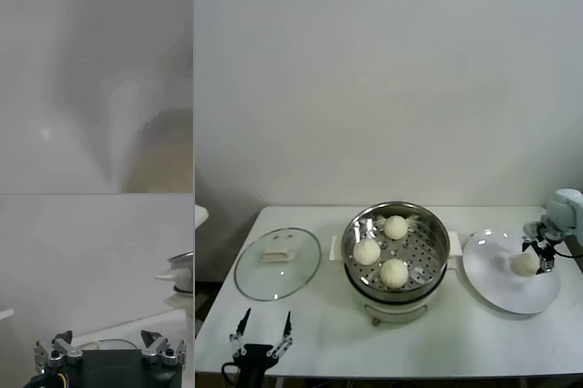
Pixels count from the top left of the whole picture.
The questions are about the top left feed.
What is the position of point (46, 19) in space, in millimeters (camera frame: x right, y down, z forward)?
(-26, -42, 242)

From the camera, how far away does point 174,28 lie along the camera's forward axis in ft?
0.790

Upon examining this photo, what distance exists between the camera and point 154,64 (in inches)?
9.53

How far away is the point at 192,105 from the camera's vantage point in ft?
0.802

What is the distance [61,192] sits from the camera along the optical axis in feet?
0.832

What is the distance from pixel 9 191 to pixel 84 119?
6.2 cm

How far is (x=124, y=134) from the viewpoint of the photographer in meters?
0.248

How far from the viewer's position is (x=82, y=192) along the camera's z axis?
9.97 inches

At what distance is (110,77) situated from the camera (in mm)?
243

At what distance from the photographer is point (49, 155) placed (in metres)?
0.251

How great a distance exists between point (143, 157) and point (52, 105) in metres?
0.061

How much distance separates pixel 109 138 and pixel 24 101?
5.2cm

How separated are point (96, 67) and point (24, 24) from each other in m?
0.045

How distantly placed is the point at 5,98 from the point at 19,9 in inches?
1.98

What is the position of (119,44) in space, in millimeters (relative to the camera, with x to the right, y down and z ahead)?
(14, -29, 241)

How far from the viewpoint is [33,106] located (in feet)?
0.812

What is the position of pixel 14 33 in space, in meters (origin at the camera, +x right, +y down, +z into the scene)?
(-0.044, -0.034, 0.245)
